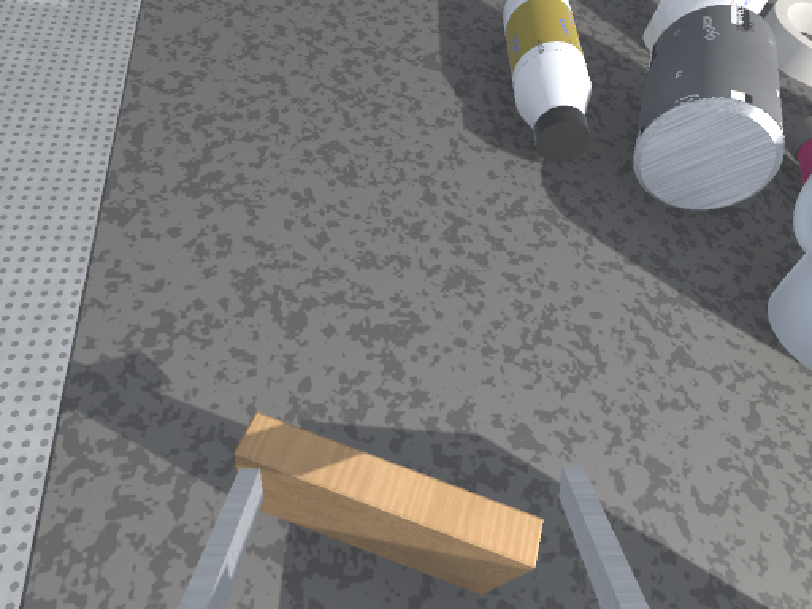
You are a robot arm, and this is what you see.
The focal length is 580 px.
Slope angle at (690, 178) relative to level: 90 degrees
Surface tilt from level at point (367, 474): 0 degrees
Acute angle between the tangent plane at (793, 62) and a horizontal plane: 90 degrees
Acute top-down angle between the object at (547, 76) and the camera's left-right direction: 90 degrees
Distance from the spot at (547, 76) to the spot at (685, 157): 9 centimetres
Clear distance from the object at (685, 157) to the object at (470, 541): 23 centimetres
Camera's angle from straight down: 35 degrees
